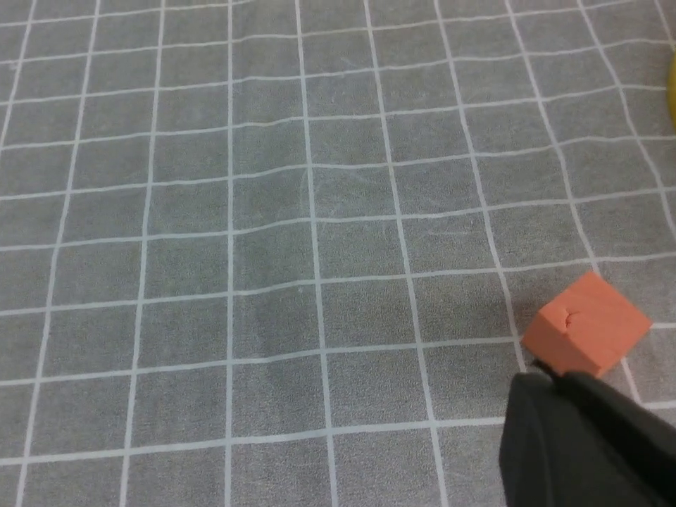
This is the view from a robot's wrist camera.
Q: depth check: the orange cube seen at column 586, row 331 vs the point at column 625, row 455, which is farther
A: Looks like the orange cube seen at column 586, row 331.
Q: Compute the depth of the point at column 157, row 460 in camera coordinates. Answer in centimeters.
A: The depth is 28.5 cm.
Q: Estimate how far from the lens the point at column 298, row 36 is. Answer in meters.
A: Depth: 0.434 m.
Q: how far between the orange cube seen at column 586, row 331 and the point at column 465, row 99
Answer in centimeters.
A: Close to 17.8 cm.
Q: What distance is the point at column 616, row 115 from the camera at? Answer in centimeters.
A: It's roughly 39.1 cm from the lens.
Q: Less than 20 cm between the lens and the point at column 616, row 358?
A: No
